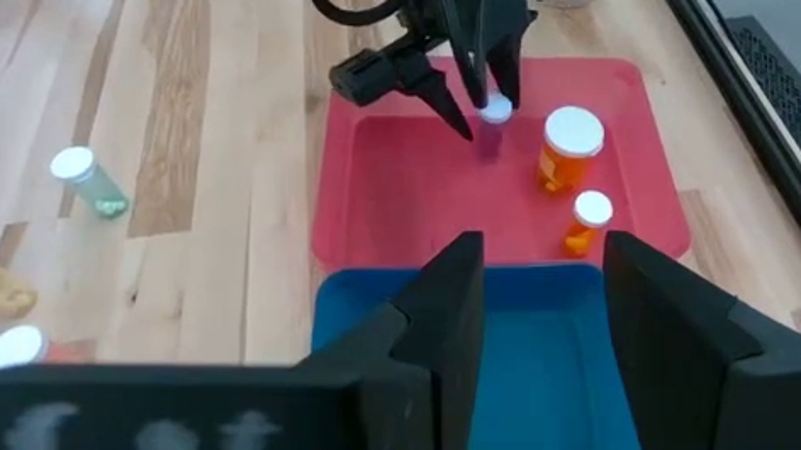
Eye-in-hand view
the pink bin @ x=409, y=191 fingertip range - 37 centimetres
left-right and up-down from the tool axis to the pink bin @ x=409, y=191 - 7 centimetres to the left and 13 centimetres down
